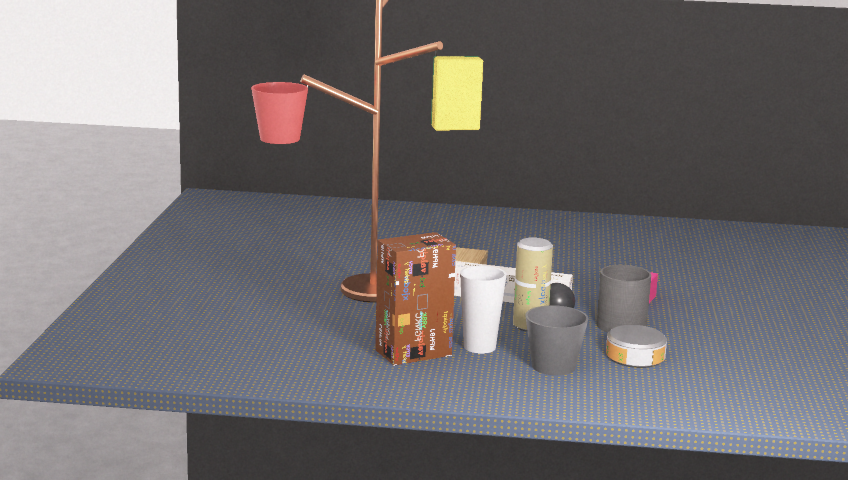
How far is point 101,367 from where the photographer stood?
6.259 feet

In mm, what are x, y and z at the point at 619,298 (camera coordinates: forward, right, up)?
(2064, 290, -87)

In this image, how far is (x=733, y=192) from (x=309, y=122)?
0.822 meters

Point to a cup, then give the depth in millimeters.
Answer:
(279, 111), 2060 millimeters

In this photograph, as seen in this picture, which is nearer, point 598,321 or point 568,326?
point 568,326

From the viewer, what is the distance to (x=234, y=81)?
8.788 feet

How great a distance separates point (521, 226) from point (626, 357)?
65.9cm

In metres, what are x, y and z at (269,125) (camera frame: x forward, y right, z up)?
(2.072, -0.230, 0.171)

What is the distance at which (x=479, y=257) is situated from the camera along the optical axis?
2302 mm

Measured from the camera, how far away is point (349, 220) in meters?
2.584

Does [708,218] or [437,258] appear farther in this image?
[708,218]

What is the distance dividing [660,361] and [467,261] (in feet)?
1.407

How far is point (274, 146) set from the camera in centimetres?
271.0

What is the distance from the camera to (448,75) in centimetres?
199.5

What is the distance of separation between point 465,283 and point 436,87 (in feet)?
0.937

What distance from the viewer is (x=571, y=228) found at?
2.580 m

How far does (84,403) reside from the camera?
1.859 meters

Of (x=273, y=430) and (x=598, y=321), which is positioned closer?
(x=598, y=321)
